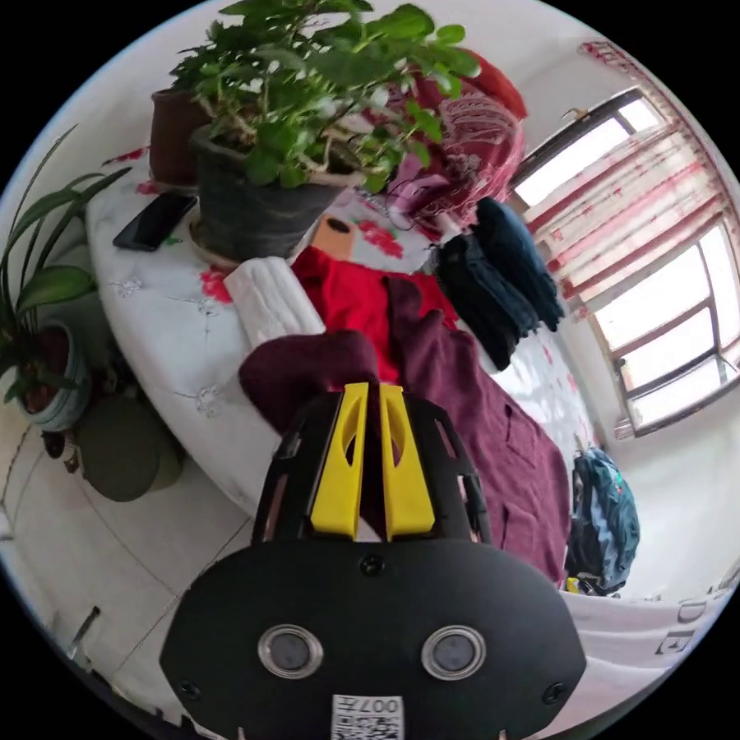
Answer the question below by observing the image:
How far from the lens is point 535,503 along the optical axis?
525mm

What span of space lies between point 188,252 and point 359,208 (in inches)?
23.08

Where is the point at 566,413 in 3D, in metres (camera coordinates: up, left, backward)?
(-0.258, -1.250, -1.130)

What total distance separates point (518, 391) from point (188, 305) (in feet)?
3.137

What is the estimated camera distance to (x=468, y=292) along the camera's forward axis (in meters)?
0.652

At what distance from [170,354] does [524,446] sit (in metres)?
0.858

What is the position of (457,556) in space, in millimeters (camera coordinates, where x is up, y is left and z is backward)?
(-47, -22, -44)

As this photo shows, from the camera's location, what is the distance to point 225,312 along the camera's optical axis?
0.301 meters

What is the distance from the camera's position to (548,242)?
4.694ft

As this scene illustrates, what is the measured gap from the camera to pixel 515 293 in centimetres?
65.0

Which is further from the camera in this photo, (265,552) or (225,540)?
(225,540)

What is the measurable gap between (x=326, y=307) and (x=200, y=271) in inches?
8.87

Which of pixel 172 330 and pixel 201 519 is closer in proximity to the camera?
pixel 172 330

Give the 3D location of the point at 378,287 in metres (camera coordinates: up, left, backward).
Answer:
(0.177, -0.018, -0.481)

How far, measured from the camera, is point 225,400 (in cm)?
25.6

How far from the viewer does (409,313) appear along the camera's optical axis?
0.468 m

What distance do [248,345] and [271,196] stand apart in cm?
20.3

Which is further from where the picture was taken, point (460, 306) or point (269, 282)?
point (460, 306)

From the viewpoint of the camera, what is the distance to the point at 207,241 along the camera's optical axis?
288mm

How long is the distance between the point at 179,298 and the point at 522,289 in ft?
2.873

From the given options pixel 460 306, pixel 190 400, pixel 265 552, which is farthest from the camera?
pixel 460 306

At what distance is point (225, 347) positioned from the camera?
0.922 feet

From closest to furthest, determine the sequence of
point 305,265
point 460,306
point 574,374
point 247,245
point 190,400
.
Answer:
point 190,400 < point 247,245 < point 305,265 < point 460,306 < point 574,374
